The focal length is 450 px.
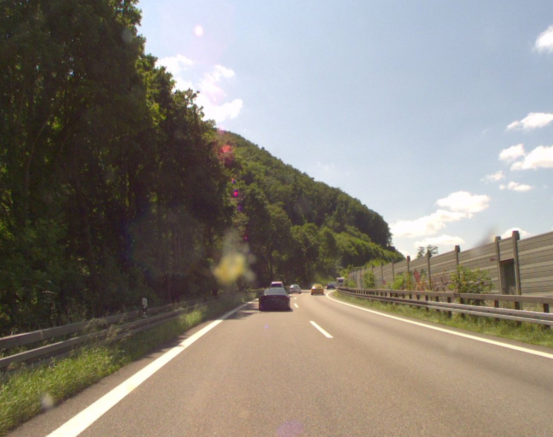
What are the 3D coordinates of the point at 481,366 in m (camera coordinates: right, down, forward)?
(3.70, 2.64, 8.12)

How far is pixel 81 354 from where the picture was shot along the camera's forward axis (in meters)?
7.18

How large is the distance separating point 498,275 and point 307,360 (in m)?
12.9

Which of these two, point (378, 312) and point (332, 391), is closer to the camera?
point (332, 391)

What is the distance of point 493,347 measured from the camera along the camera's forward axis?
35.0 ft

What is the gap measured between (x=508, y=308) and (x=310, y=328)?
6168 millimetres

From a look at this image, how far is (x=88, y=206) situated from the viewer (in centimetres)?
3172

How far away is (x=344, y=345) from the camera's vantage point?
1097cm

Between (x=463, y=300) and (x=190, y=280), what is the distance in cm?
1794

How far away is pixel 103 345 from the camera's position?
292 inches

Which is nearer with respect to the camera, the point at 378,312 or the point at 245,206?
the point at 378,312

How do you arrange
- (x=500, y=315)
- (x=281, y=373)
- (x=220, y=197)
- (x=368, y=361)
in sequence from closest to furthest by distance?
(x=281, y=373)
(x=368, y=361)
(x=500, y=315)
(x=220, y=197)

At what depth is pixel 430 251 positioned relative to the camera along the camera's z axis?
26.6 m

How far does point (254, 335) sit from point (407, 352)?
502 cm

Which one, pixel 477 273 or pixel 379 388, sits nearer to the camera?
pixel 379 388

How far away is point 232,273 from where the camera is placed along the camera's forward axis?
66992 mm

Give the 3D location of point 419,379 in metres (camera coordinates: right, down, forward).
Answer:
(2.23, 2.48, 6.95)

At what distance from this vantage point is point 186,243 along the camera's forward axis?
43.0m

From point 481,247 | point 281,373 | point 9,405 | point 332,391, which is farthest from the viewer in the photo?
point 481,247

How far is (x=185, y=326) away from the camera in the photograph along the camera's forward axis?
600 inches

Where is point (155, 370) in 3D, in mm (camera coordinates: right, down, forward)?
(-2186, 2687, 7759)

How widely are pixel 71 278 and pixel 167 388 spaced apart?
12390 millimetres

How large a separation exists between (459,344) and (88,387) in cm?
864
